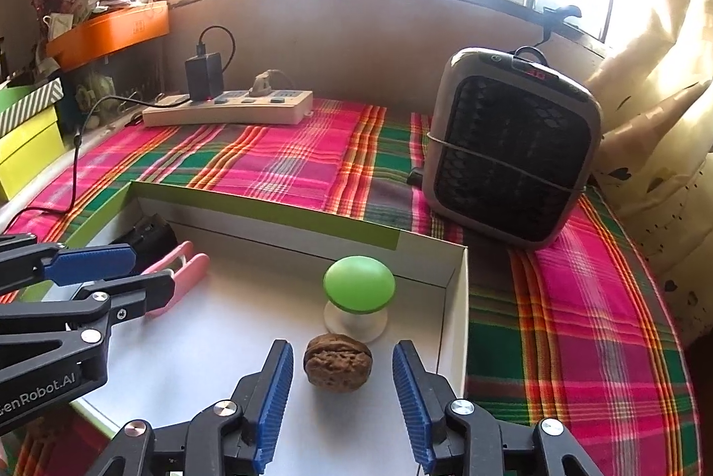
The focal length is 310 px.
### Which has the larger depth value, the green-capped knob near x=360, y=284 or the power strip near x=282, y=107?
The power strip.

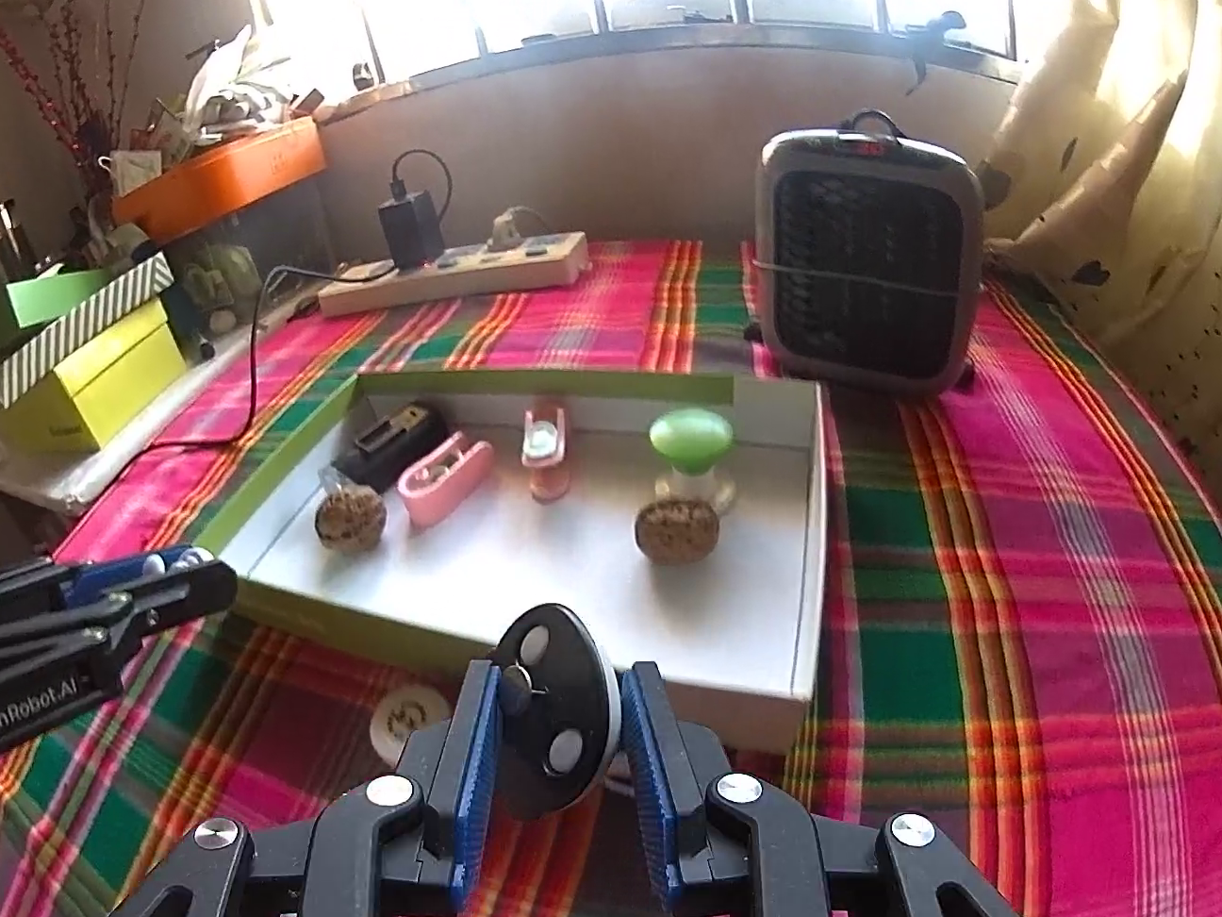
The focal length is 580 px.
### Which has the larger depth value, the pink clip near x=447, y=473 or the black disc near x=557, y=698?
The pink clip.

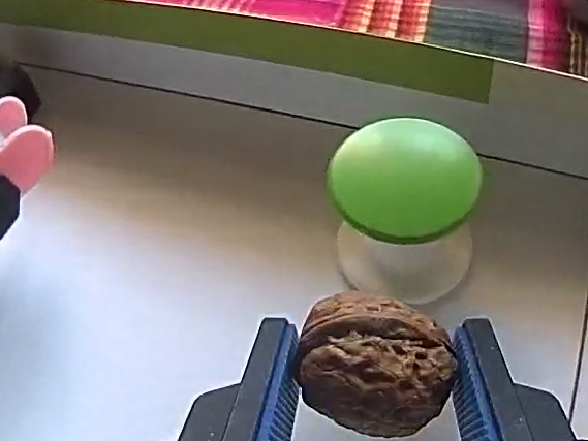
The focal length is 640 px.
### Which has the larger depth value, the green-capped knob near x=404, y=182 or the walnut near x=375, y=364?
The green-capped knob.

